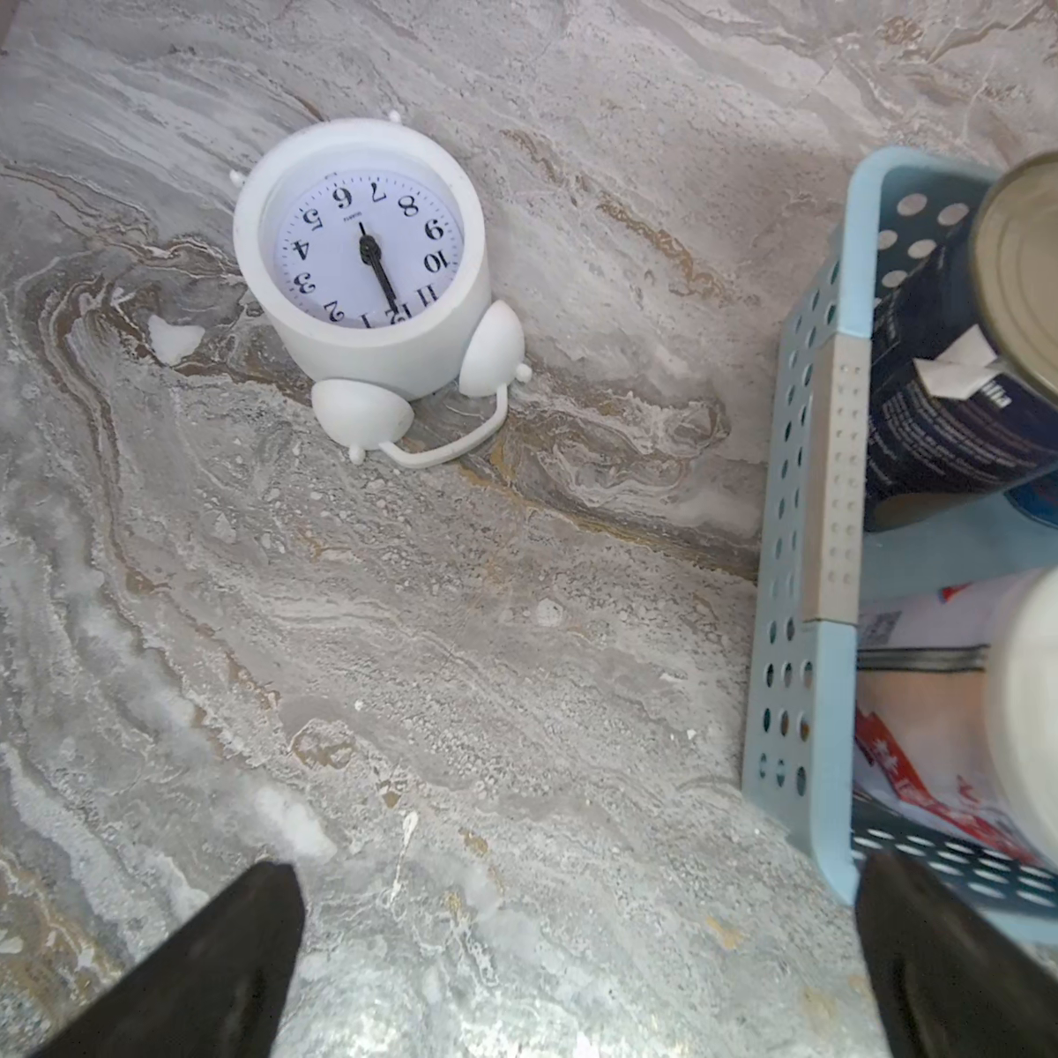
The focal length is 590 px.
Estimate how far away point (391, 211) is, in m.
0.223
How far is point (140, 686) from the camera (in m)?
0.210
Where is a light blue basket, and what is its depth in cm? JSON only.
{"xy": [826, 567], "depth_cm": 15.7}
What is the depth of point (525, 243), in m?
0.259
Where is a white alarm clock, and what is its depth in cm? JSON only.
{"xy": [361, 248], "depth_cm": 21.6}
